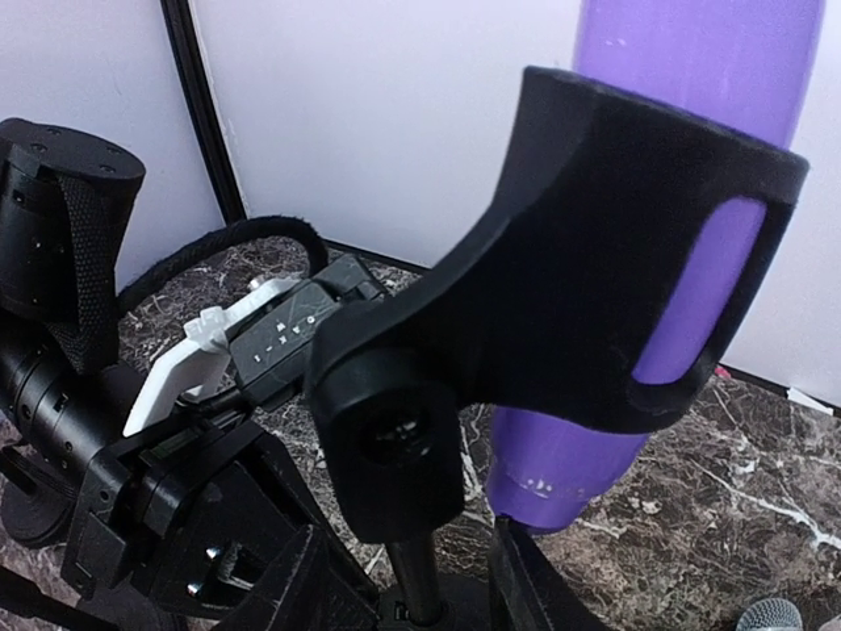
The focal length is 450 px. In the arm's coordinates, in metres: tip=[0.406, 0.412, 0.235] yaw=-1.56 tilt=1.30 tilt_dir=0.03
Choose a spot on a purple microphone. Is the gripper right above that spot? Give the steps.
Purple microphone: at (726, 59)
Spot straight below the gripper: (410, 545)
Error right in the picture ≈ 0.039 m
Error up in the picture ≈ 0.007 m
Picture right, in the arm's axes = (cos(yaw), sin(yaw)) = (cos(-1.56), sin(-1.56)) = (0.011, -1.000)
Picture up, in the arm's axes = (-sin(yaw), cos(yaw)) = (1.000, 0.011)
Move = error right × picture right + error up × picture up = 0.039 × (0.011, -1.000) + 0.007 × (1.000, 0.011) = (0.007, -0.039) m
Target = tip + move = (0.406, 0.412) + (0.007, -0.039) = (0.413, 0.373) m
Distance to move = √(0.007² + (-0.039)²) = 0.040 m
Lined up (within 0.02 m)? 0.040 ≥ 0.02, so no
